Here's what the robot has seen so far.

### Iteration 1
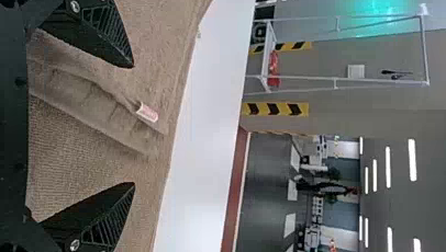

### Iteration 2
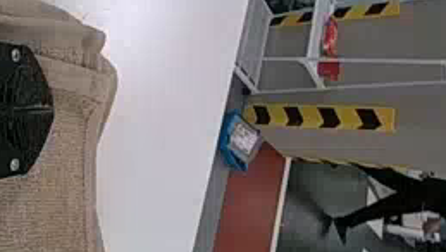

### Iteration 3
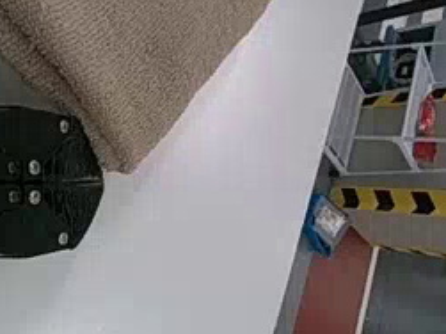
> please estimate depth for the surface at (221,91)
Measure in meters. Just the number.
0.3
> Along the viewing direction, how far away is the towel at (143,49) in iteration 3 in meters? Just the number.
0.2
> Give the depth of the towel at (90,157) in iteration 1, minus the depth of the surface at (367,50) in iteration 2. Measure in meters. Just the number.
-1.8
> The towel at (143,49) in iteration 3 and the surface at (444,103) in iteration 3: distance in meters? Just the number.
2.2
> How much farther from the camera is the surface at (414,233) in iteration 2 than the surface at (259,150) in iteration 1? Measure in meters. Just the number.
4.3
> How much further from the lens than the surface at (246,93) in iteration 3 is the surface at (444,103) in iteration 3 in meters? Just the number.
1.7
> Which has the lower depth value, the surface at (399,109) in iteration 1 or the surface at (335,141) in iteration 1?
surface at (399,109) in iteration 1
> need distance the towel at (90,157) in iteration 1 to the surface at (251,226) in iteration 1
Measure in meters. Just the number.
3.6
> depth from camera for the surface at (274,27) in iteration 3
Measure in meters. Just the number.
0.3
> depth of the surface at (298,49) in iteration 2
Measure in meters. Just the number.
2.2
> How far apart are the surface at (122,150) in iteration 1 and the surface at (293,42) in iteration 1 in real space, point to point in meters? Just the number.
2.3
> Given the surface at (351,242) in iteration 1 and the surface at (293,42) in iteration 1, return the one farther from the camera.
surface at (351,242) in iteration 1
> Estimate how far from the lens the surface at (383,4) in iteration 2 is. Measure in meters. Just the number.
2.1
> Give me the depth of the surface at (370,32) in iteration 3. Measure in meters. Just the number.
2.4
